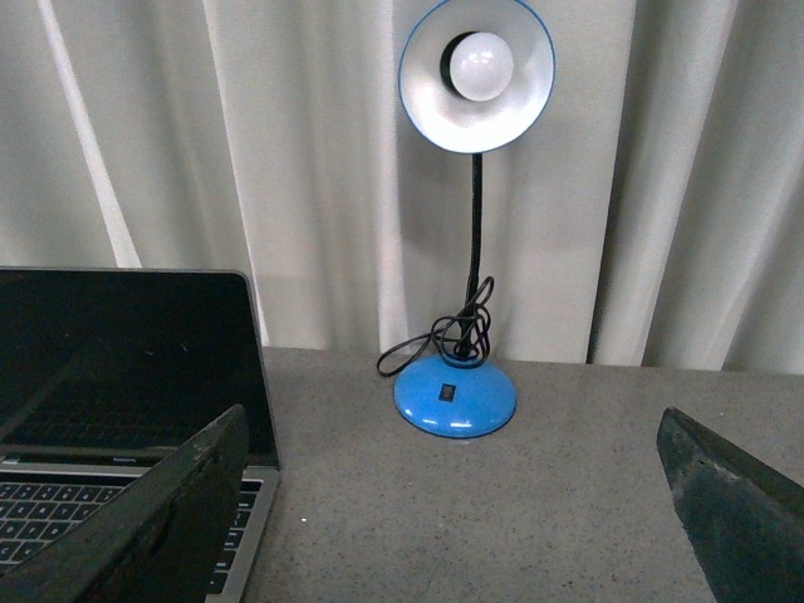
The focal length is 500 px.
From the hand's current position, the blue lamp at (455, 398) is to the right.
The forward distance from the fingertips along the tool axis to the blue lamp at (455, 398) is 0.339 m.
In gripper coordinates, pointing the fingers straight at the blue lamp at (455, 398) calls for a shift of 0.047 m to the right and 0.283 m down.
